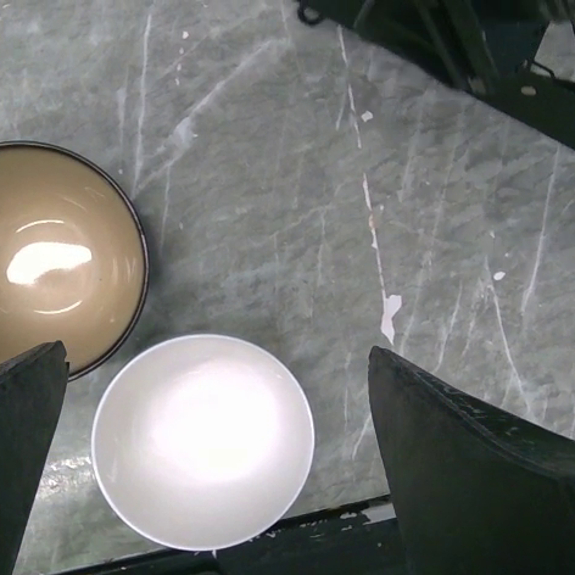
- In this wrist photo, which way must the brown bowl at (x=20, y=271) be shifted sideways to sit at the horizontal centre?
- right
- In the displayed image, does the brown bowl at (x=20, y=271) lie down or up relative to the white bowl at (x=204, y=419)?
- up
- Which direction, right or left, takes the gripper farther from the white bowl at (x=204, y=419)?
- right
